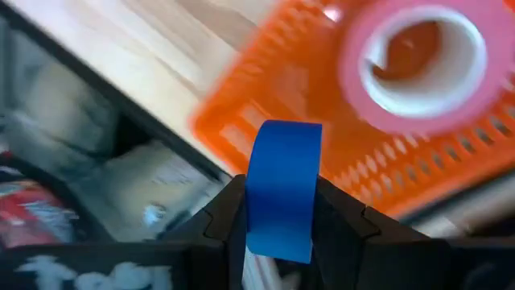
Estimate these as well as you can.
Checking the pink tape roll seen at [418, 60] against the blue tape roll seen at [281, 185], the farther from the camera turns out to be the pink tape roll.
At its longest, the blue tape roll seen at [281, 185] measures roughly 51 mm.
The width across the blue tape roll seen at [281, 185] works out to 24 mm.
